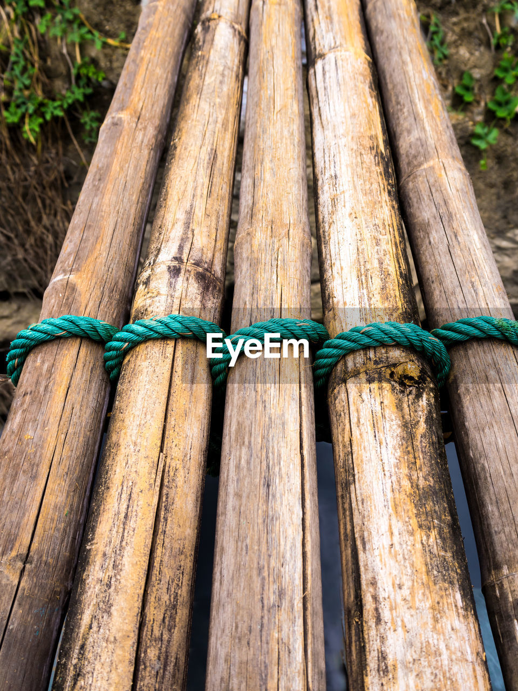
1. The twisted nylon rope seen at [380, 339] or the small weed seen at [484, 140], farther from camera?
The small weed
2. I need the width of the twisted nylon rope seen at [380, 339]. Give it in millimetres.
20 millimeters
